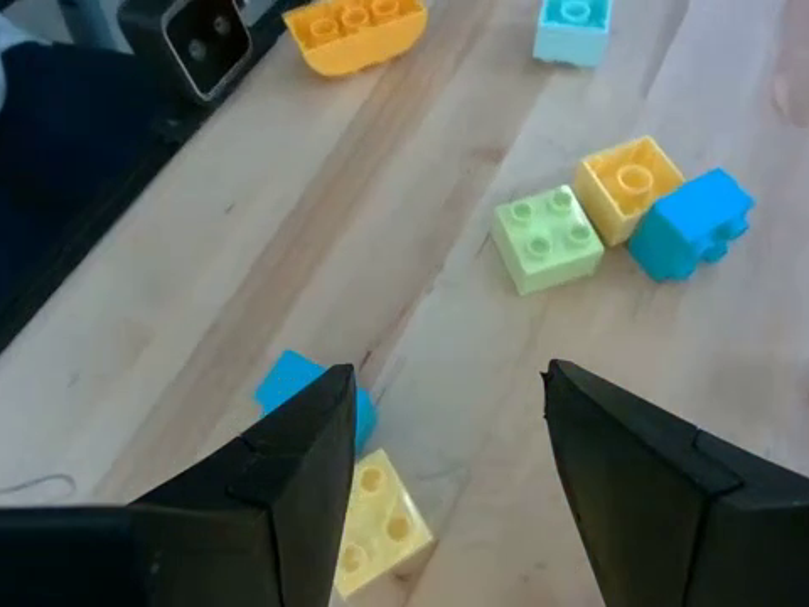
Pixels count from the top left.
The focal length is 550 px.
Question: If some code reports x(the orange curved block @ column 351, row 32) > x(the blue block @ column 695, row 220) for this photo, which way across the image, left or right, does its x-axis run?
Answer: left

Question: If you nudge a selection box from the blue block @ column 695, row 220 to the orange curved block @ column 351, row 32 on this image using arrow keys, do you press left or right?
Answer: left

